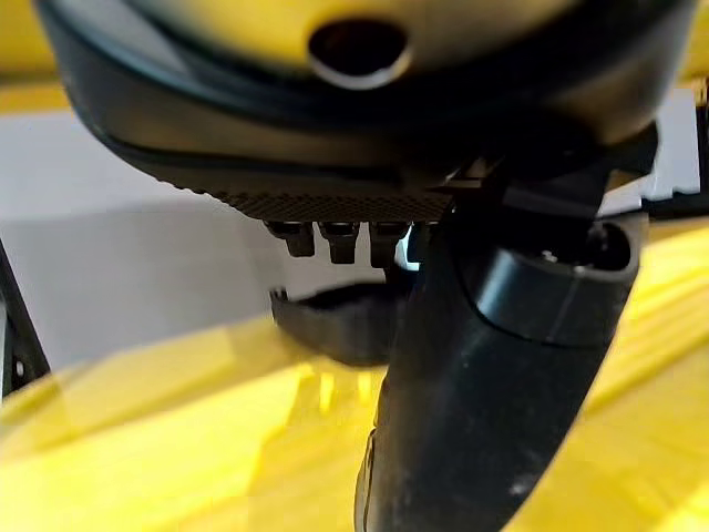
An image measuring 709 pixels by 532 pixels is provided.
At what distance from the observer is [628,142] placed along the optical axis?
0.06m

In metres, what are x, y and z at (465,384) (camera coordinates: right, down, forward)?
(0.022, 0.024, 0.077)

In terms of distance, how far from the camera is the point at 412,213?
0.285 ft

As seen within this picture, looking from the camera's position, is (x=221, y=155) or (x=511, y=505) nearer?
(x=221, y=155)

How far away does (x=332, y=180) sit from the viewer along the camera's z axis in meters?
0.07

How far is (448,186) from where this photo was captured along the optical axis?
69 mm

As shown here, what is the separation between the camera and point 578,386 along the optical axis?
71 millimetres

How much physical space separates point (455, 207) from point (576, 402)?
0.05 m

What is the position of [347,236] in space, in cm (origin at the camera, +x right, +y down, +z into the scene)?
(-1.0, -1.9, 15.2)

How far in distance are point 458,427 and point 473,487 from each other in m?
0.02

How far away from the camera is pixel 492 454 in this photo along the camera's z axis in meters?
0.08

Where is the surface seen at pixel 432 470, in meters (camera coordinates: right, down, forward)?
(0.016, 0.049, 0.087)

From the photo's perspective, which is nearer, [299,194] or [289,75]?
[289,75]

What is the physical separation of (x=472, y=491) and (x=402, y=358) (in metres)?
0.04

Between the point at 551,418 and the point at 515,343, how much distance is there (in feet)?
0.07

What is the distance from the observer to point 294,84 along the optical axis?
2.01 inches

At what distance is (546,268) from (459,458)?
0.05 meters

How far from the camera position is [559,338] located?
6.8 centimetres

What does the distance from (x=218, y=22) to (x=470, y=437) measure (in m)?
0.09

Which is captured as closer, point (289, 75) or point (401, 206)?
point (289, 75)

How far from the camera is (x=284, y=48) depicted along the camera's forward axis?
48 millimetres
